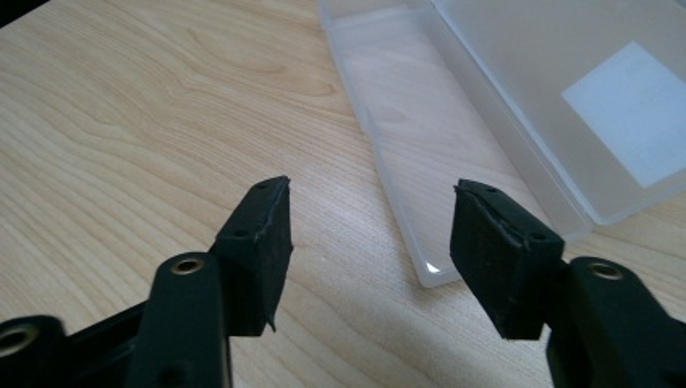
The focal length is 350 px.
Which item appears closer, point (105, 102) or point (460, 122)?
point (460, 122)

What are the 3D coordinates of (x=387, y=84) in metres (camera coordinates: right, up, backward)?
(0.028, 0.068, -0.219)

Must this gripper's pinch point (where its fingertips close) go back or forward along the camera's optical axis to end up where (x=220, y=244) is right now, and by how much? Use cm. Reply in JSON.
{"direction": "back", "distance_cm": 3.9}

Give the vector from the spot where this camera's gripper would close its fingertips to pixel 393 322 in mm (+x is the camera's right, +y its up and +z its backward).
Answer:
(13, -47, -33)

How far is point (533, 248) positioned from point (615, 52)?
0.445ft

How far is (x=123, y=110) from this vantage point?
228 mm

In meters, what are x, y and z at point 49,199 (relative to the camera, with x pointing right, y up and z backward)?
(-0.164, -0.003, -0.196)

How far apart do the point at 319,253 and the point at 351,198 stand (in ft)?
0.11

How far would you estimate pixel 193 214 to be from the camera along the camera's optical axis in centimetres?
18.2

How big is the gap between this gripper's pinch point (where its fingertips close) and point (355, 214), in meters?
0.06

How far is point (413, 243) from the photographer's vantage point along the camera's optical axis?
0.16 m

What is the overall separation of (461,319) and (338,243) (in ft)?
0.20

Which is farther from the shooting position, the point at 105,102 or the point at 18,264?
the point at 105,102

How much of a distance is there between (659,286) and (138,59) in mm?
332

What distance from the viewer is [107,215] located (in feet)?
0.61

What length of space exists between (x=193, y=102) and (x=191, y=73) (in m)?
0.03

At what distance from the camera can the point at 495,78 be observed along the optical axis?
0.20 metres

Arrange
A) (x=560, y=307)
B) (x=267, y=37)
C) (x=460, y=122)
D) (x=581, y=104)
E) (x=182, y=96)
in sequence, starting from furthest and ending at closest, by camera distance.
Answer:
(x=267, y=37) > (x=182, y=96) > (x=460, y=122) > (x=581, y=104) > (x=560, y=307)

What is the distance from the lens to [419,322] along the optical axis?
145 mm

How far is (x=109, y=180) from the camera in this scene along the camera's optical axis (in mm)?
198

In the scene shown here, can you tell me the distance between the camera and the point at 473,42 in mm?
232

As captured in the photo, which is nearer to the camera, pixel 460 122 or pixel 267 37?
pixel 460 122

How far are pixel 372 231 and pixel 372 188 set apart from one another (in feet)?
0.08

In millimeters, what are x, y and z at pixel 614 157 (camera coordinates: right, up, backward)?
(111, 15, -143)

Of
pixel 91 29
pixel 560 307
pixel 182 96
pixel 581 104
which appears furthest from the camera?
pixel 91 29

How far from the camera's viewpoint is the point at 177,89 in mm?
234

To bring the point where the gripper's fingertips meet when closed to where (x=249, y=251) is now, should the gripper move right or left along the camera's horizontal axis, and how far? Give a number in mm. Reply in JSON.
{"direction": "left", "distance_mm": 28}
